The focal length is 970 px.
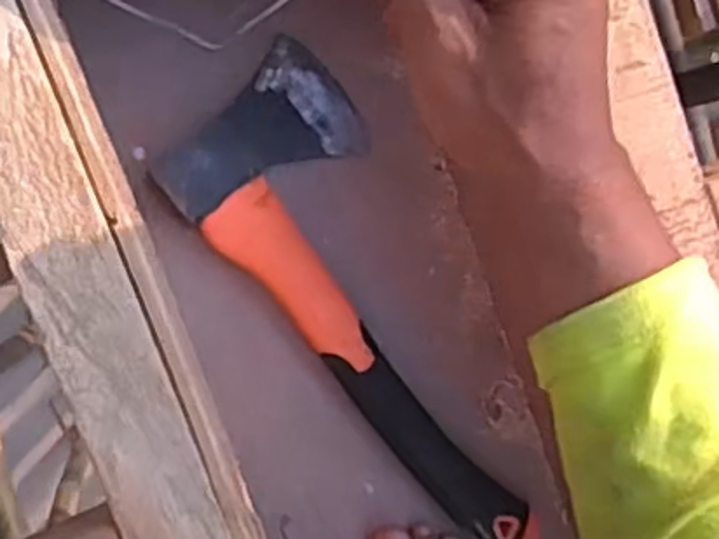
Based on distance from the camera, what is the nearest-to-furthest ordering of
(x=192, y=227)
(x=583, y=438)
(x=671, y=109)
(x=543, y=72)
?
(x=543, y=72)
(x=583, y=438)
(x=671, y=109)
(x=192, y=227)

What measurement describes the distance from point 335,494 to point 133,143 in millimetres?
255

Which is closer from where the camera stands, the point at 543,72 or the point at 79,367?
the point at 543,72

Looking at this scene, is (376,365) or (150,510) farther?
(376,365)

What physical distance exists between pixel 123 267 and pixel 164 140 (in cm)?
19.5

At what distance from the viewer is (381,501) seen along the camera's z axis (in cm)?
62.5

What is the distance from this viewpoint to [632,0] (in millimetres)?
472

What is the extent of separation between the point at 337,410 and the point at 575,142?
1.102ft

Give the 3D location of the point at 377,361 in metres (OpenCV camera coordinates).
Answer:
(0.012, 0.059, 0.618)

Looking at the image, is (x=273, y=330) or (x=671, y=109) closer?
(x=671, y=109)

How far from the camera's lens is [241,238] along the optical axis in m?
0.59

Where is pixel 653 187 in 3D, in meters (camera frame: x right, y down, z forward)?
(0.143, -0.040, 0.476)

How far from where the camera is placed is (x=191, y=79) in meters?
0.60

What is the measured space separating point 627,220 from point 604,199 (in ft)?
0.05

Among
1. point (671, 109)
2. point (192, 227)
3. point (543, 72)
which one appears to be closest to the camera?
point (543, 72)

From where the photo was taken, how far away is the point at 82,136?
42.2 centimetres

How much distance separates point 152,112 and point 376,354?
204mm

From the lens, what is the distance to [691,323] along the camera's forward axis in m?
0.33

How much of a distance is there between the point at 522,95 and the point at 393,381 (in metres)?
0.34

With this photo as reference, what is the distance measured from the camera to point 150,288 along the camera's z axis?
1.411ft

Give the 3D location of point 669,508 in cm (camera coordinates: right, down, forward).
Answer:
(10.4, 8.0, 32.5)

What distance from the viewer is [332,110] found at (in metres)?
0.62

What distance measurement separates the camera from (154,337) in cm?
42.8
